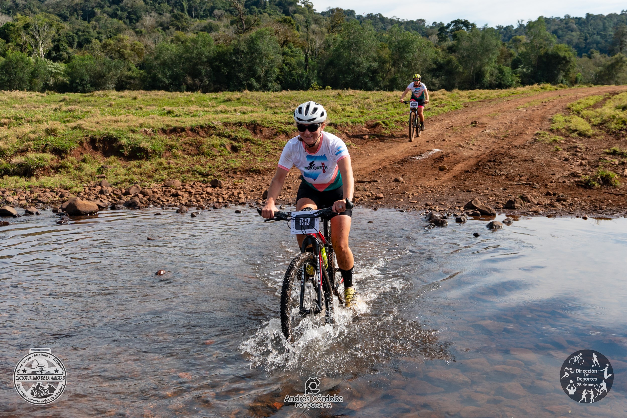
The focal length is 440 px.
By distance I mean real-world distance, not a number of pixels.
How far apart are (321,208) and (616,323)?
3.42 m

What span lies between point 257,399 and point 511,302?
3390mm

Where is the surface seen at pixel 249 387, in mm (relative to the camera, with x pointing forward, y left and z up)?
(3807, 555, -1541)

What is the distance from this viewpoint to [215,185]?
40.4ft

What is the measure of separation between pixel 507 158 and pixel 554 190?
273 centimetres

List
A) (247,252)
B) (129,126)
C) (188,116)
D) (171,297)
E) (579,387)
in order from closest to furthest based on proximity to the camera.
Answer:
(579,387) → (171,297) → (247,252) → (129,126) → (188,116)

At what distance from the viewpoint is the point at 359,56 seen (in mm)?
63781

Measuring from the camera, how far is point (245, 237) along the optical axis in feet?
27.7

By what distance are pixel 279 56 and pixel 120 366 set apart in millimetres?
62584

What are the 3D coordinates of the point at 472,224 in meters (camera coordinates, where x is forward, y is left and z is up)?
(8.89, -3.21, -0.31)

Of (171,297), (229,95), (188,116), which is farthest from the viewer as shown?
(229,95)

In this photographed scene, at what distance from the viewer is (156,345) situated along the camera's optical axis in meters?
4.54

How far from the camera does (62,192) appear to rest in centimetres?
1152

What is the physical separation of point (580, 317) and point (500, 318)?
868 mm

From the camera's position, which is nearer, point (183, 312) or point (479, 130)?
point (183, 312)

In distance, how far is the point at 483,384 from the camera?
12.4 feet

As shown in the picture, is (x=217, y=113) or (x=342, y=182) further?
(x=217, y=113)

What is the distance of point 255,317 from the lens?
5.23 metres

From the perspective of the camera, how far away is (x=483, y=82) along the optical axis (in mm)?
65812

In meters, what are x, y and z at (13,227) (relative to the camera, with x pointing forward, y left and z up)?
(9.03, 6.17, -0.38)

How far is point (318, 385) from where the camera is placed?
3834 millimetres

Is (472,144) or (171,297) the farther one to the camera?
(472,144)

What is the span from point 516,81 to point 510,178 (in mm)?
62645
